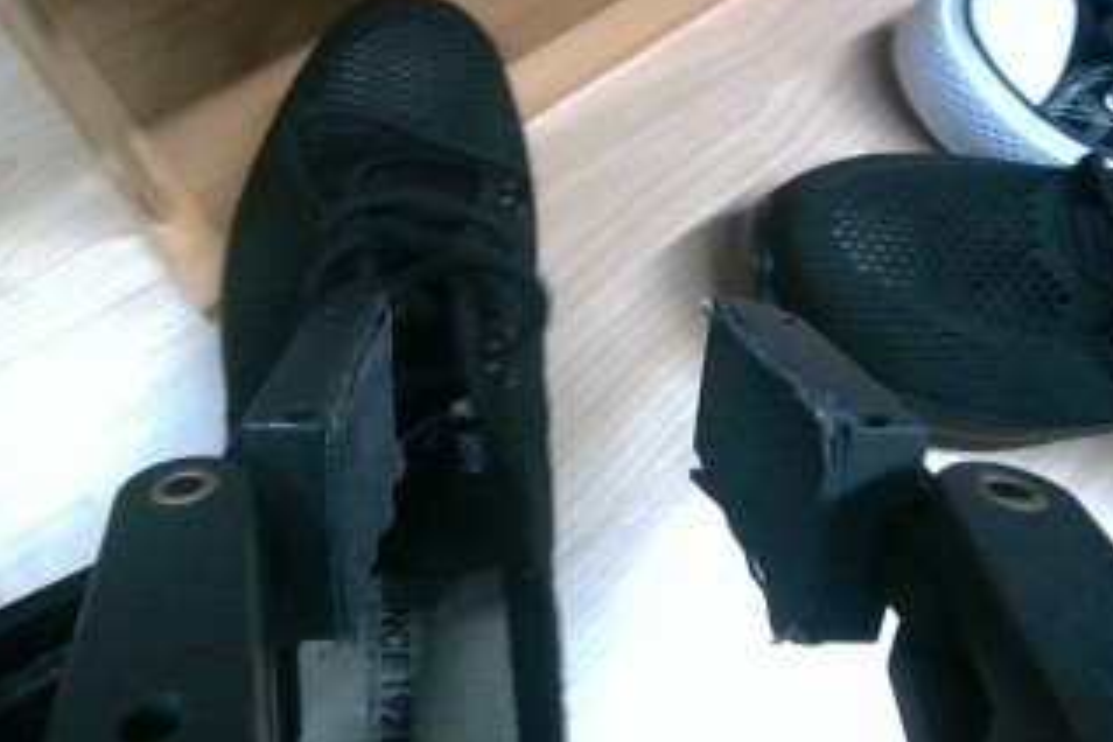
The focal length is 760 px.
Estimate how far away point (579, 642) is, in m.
0.234
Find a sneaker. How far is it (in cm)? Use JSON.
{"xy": [1006, 281], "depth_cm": 21.8}
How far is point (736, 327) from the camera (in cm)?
9.6
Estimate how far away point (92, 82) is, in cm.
28.4
